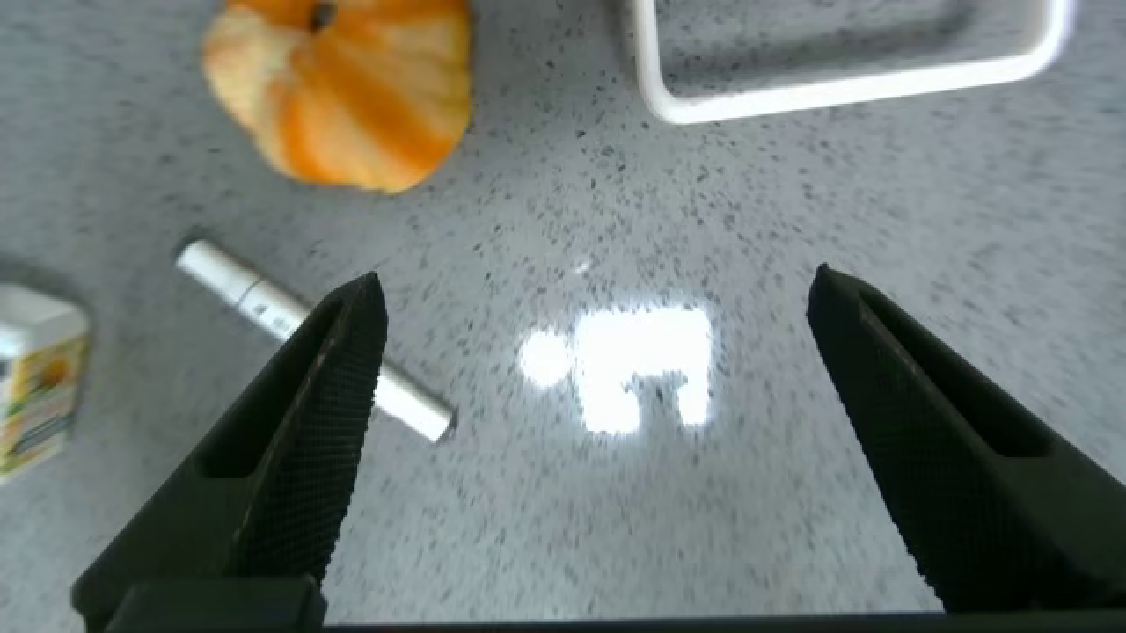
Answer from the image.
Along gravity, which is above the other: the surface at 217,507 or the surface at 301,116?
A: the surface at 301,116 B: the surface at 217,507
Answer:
B: the surface at 217,507
